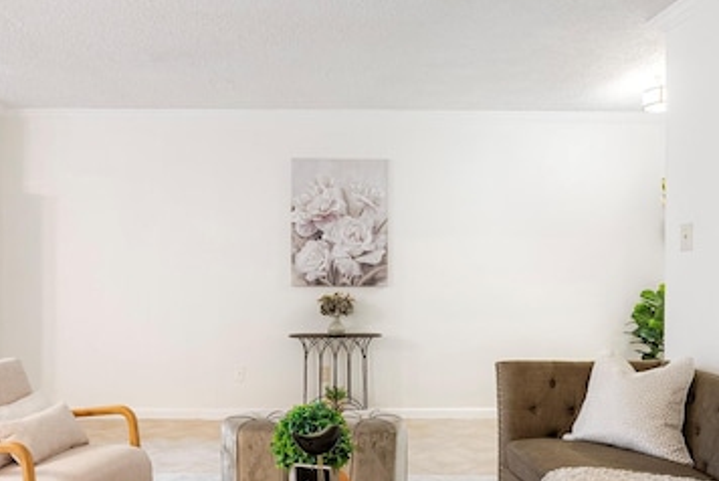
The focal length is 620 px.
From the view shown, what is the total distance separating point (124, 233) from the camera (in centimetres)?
523

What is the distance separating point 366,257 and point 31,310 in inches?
115

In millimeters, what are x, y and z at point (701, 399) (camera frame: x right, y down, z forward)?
(1409, 665, 2641)

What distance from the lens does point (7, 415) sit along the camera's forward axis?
251 centimetres

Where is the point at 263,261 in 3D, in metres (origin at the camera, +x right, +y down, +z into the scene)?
(-0.84, 0.19, 5.29)

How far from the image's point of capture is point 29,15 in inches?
130

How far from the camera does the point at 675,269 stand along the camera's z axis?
137 inches

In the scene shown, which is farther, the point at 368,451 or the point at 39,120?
the point at 39,120

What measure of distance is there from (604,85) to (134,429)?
13.1 ft

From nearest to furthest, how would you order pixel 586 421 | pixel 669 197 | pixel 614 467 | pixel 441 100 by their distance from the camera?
pixel 614 467 → pixel 586 421 → pixel 669 197 → pixel 441 100

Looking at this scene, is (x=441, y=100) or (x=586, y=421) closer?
(x=586, y=421)

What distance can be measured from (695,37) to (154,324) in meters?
4.29

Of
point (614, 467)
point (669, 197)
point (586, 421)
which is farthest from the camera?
point (669, 197)

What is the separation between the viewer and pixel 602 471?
2.20 m

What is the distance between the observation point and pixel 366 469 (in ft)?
10.1

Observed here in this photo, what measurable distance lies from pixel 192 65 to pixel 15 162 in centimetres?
215

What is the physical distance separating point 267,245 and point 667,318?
121 inches

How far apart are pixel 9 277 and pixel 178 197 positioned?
1620mm

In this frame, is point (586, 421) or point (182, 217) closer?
point (586, 421)

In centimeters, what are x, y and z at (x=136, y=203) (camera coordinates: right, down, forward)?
(-193, -31, 526)

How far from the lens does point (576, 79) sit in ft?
15.2

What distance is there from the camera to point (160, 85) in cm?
461

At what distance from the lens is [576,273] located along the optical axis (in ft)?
18.1
